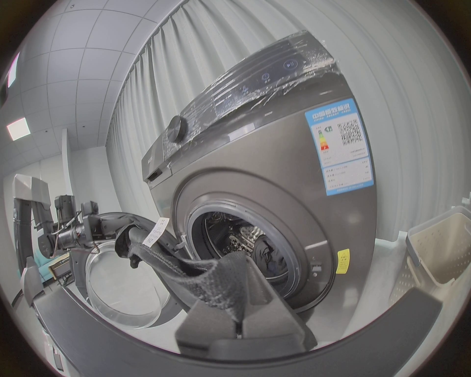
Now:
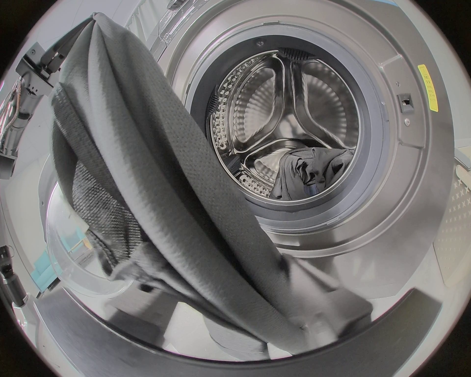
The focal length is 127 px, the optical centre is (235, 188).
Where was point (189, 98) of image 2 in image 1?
[191, 220]
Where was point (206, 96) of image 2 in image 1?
[202, 217]
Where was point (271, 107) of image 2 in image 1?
hidden
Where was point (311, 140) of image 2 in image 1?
hidden
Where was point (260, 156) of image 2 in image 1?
[244, 225]
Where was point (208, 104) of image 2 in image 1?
[203, 217]
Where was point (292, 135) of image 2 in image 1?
hidden
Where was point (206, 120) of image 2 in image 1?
[202, 224]
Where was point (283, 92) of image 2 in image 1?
hidden
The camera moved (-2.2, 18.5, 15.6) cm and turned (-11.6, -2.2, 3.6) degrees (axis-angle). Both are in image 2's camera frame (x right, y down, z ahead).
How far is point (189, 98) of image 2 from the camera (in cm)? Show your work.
In image 1: (191, 220)
Lens distortion: too large to triangulate
Depth by eye: about 18.9 cm
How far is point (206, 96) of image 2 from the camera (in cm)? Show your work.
In image 1: (202, 217)
Lens distortion: too large to triangulate
Depth by eye: about 20.1 cm
